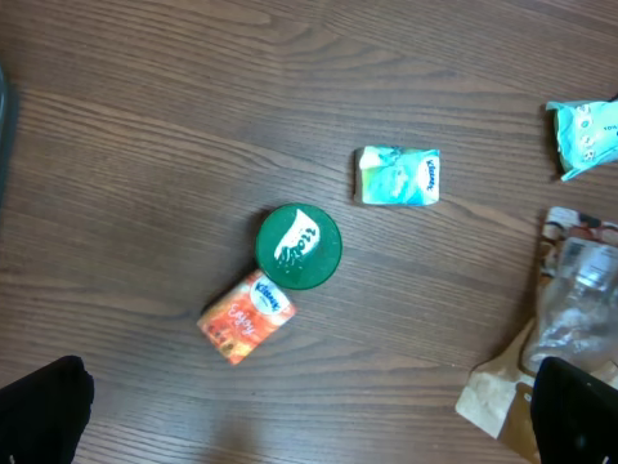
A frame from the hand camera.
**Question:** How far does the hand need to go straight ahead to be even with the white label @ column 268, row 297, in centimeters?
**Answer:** about 23.3 cm

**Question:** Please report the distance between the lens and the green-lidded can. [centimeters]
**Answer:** about 30.7 cm

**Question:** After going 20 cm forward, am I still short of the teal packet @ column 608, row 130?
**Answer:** yes

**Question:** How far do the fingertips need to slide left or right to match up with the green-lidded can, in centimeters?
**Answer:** right by 0.5 cm

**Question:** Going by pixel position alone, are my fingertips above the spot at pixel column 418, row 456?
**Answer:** yes

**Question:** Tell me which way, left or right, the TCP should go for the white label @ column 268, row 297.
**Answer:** left

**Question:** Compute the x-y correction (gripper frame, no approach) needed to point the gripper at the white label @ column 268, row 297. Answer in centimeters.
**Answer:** left by 2.2 cm, down by 13.9 cm

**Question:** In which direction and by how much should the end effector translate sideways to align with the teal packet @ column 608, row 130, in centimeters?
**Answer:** right by 29.7 cm

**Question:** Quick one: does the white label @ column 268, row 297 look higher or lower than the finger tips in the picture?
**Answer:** higher

